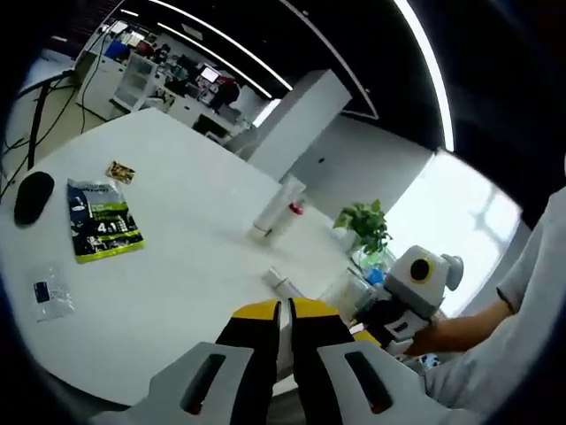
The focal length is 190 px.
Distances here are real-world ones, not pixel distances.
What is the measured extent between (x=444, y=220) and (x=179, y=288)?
2659 millimetres

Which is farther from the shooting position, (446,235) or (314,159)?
(314,159)

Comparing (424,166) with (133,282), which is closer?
(133,282)

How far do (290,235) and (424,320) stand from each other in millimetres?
567

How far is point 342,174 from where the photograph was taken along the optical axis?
3114 millimetres

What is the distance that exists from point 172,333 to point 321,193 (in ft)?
10.68

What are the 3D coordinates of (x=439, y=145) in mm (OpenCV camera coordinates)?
(2379, -1046, 2052)

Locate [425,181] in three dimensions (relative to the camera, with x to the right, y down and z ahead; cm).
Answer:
(197.9, -43.9, 209.6)

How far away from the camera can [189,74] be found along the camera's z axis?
11.012ft

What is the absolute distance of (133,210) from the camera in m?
0.24

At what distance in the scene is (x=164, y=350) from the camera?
126 mm

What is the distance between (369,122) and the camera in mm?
3146

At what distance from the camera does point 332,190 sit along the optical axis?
313.2 centimetres

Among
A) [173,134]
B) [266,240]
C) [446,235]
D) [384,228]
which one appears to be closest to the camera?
[266,240]

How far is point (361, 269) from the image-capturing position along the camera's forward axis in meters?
0.97

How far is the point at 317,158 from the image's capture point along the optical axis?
11.933ft

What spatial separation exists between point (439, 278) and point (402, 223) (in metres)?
2.48
